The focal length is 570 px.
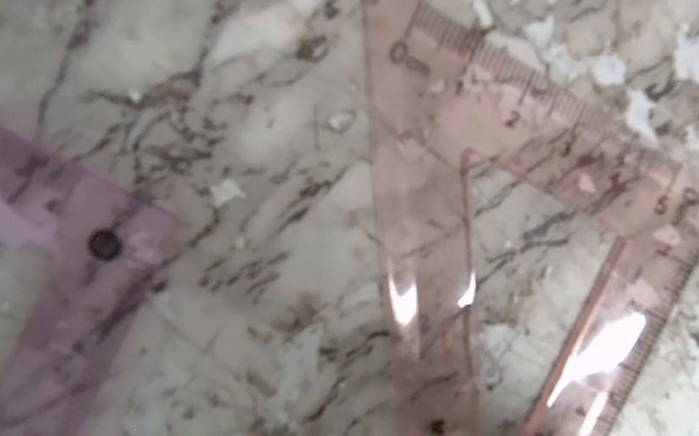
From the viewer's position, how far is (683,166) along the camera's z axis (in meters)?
0.093

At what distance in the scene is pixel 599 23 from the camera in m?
0.089

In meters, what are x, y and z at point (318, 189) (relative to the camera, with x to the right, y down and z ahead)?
(-0.004, -0.004, 0.093)

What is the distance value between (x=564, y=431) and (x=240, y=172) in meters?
0.071

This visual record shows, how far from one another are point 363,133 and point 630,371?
64 mm

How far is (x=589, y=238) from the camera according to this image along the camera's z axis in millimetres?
95

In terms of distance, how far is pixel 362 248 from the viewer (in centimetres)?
9.5

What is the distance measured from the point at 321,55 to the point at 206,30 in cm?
1.6

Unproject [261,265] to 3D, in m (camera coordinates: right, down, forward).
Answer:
(-0.013, 0.007, 0.095)

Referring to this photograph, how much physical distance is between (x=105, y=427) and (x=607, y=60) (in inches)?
3.86

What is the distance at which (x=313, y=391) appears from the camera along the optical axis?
99 millimetres

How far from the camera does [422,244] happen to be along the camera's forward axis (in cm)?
9.5

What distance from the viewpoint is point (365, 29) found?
0.089 m

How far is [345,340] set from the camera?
3.84 inches

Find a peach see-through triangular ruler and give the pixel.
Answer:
(514, 242)
